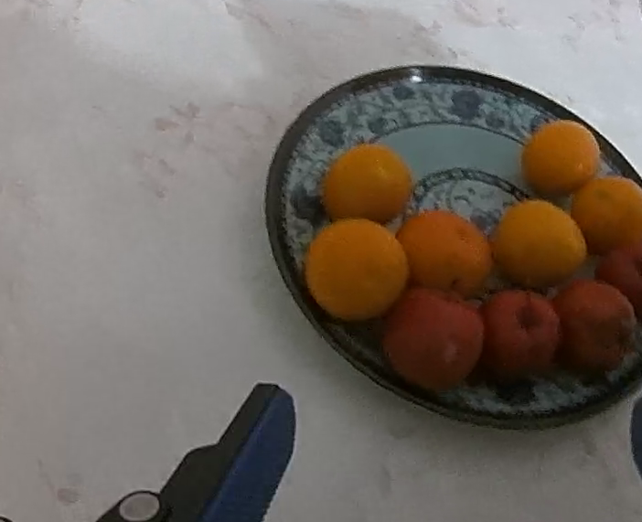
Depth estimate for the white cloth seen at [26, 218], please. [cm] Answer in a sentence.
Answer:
In this image, the depth of the white cloth seen at [26, 218] is roughly 20.9cm.
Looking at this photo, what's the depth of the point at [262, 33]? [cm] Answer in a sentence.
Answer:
The camera's distance to the point at [262, 33] comes out to 28.7cm.
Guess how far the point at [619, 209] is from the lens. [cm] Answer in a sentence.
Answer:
The camera sees the point at [619, 209] at a depth of 20.2cm.
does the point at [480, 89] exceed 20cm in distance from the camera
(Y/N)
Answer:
Y.
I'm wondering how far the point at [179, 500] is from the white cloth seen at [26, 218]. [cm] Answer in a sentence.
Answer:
From the white cloth seen at [26, 218] to the point at [179, 500] it is 16.9cm.
